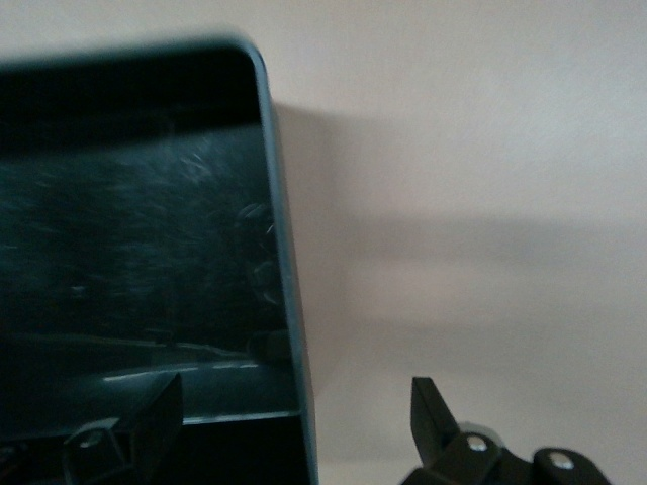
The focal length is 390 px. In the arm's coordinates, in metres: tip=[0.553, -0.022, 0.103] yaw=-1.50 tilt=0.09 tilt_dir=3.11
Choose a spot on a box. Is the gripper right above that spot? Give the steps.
Box: pixel (147, 262)
Going straight down, the gripper lands at: (301, 373)
Gap right in the picture ≈ -0.107 m
Gap up in the picture ≈ 0.029 m
Picture right, in the arm's axes = (cos(yaw), sin(yaw)) = (cos(-1.50), sin(-1.50)) = (0.071, -0.997)
Picture up, in the arm's axes = (-sin(yaw), cos(yaw)) = (0.997, 0.071)
Move = gap right * picture right + gap up * picture up = -0.107 * (0.071, -0.997) + 0.029 * (0.997, 0.071) = (0.021, 0.109) m
Goal = tip + move = (0.553, -0.022) + (0.021, 0.109) = (0.574, 0.087) m
Length of the move = sqrt(0.021^2 + 0.109^2) = 0.111 m
Lined up (within 0.02 m)? 0.111 >= 0.02, so no
